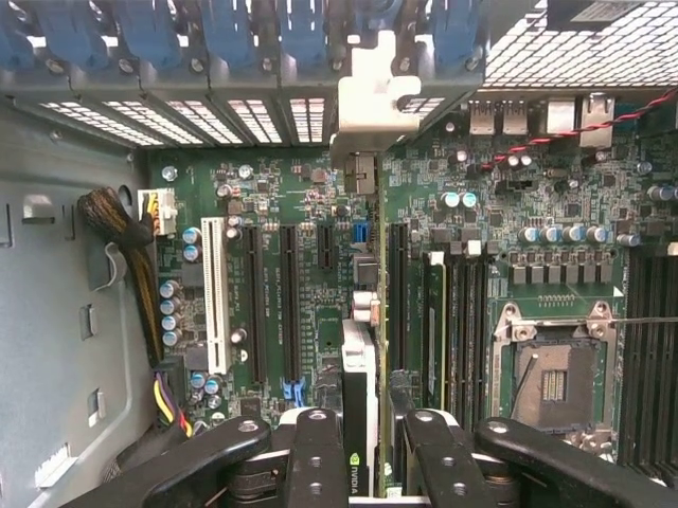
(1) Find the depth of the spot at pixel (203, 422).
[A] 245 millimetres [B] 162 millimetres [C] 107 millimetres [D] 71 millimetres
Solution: [A] 245 millimetres
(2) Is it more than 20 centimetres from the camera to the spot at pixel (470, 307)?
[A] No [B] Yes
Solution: [B] Yes
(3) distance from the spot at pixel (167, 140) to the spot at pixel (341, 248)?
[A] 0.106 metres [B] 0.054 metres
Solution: [A] 0.106 metres
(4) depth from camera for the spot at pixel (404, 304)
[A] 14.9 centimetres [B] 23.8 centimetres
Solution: [B] 23.8 centimetres
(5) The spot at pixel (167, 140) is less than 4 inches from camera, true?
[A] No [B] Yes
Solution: [A] No
